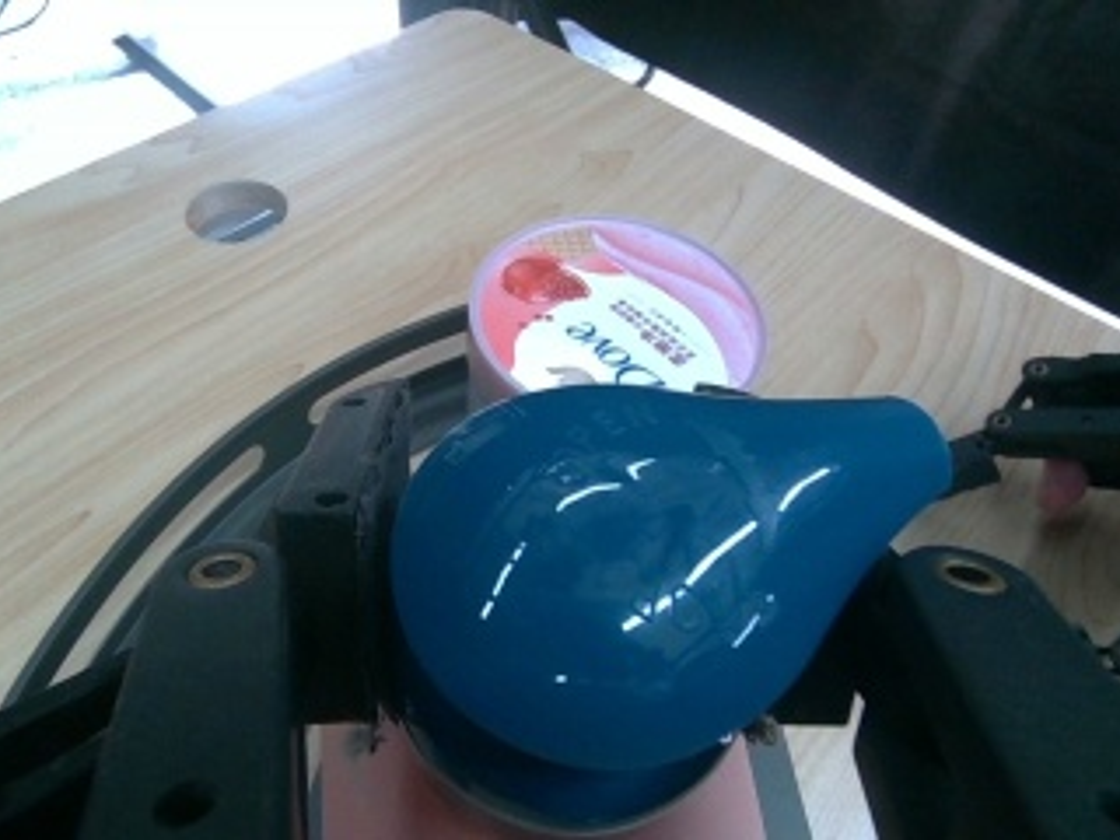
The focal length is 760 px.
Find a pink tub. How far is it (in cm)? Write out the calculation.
Pixel: (614, 316)
Endpoints: (470, 315), (750, 296)
Size in pixels = √((750 - 470)² + (315 - 296)²) = 281 px
Physical size ≈ 9.3 cm
Depth = focal length × physical size / size in pixels = 760 × 9.3 / 281 = 25.2 cm
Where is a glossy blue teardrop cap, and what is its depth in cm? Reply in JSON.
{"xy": [645, 579], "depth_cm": 7.1}
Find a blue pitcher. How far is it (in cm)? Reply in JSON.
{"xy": [561, 806], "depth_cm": 7.8}
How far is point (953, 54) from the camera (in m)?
1.017
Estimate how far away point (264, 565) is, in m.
0.074
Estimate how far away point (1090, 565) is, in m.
0.278
